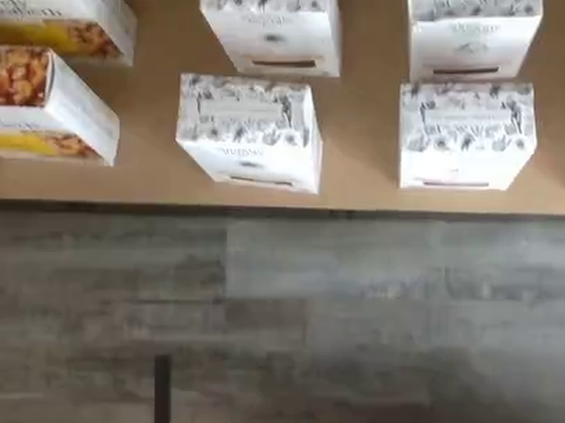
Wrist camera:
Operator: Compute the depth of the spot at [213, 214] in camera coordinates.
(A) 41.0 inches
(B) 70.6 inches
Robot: A
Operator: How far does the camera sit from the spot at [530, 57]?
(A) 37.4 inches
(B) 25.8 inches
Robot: A
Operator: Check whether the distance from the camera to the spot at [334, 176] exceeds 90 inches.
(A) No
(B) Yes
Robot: A
